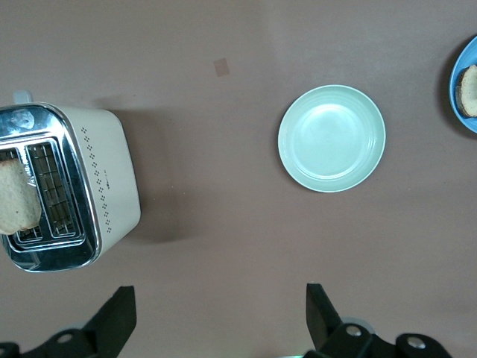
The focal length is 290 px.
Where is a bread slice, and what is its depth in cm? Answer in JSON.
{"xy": [16, 197], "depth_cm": 41.2}
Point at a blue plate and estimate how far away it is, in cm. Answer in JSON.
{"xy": [454, 80], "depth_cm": 52.2}
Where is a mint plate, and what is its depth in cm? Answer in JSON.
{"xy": [332, 137], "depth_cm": 55.6}
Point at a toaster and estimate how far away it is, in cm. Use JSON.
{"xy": [63, 187], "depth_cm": 41.5}
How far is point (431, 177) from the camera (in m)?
0.567
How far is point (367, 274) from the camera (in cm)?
61.3
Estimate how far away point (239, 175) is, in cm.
58.3
